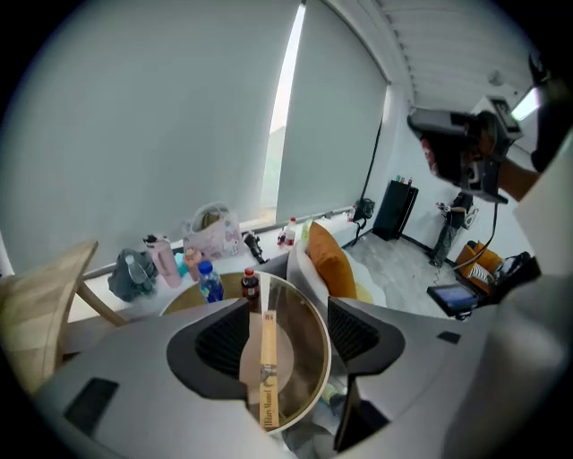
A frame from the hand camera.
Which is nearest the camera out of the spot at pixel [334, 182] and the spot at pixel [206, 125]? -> spot at pixel [206, 125]
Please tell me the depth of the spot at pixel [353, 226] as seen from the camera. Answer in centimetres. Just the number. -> 151
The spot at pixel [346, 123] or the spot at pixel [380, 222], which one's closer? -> spot at pixel [346, 123]
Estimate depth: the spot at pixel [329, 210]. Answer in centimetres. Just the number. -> 145
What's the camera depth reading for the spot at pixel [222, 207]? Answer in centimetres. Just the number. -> 72
